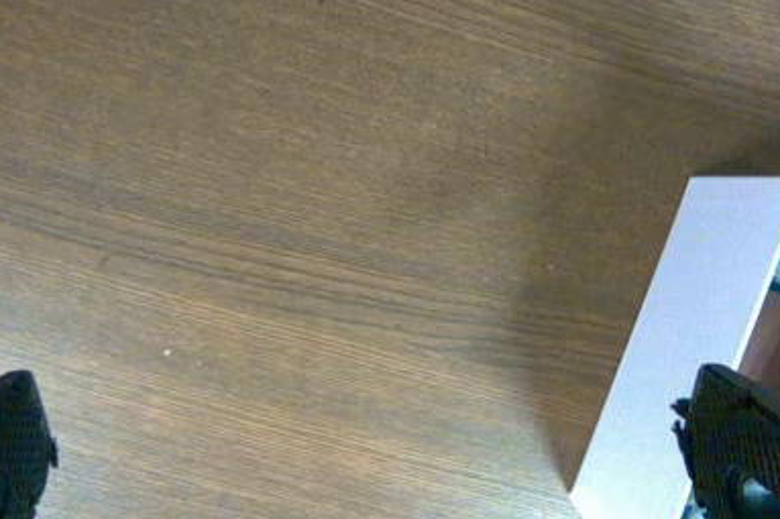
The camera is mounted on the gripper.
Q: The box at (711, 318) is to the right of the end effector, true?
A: Yes
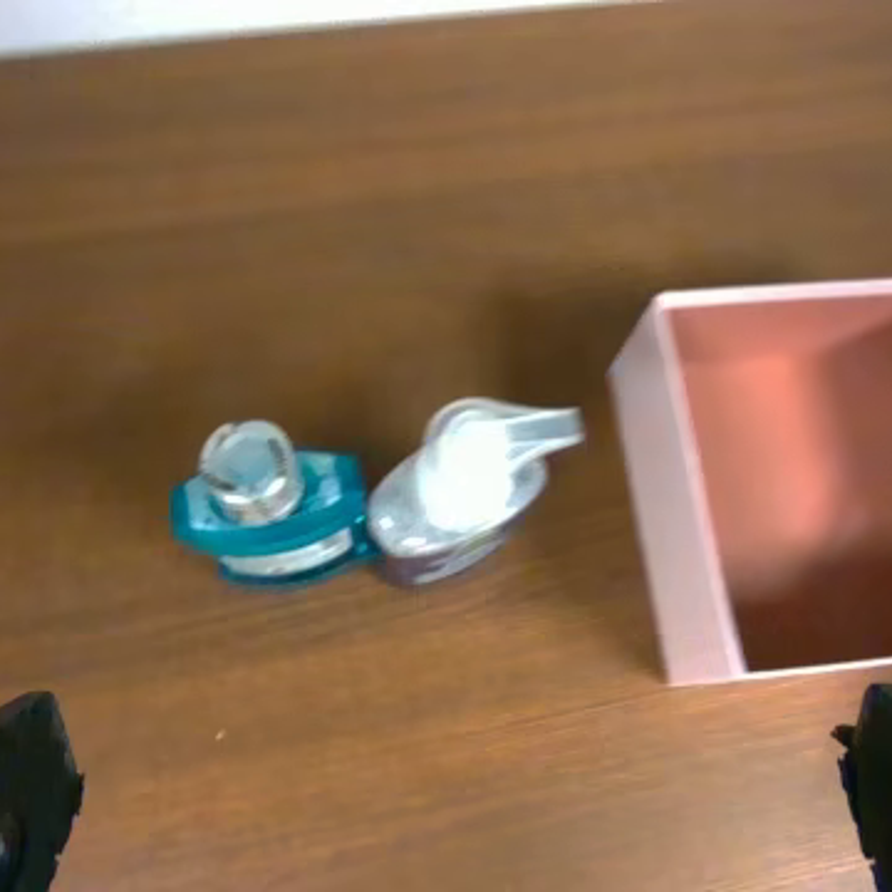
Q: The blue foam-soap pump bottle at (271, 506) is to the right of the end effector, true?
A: No
